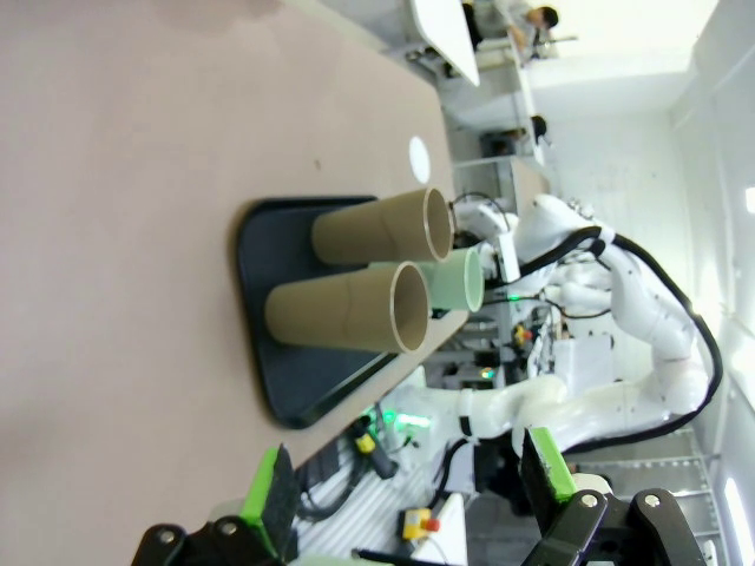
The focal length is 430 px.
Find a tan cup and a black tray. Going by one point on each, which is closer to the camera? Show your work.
Tan cup: pixel (366, 309), depth ≈ 37.5 cm
Black tray: pixel (304, 380), depth ≈ 50.1 cm
Compare the depths: 37.5 < 50.1
Closer: tan cup
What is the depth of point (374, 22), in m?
2.936
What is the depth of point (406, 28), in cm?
323.7
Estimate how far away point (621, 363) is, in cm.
443.3
